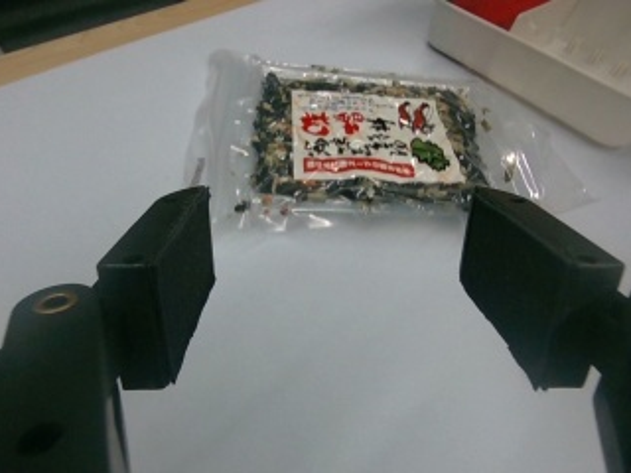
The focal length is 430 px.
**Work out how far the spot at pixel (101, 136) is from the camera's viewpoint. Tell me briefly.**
About 12.2 in.

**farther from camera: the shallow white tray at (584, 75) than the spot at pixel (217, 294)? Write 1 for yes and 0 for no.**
1

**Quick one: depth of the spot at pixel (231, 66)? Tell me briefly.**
14.1 in from the camera.

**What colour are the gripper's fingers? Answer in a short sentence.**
The gripper's fingers are black.

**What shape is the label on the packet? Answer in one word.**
Rectangular

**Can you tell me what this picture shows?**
A clear plastic packet of dark, flaky dried food with a printed label lies on a white table in front of two black gripper fingers, with part of a white container at the top right.

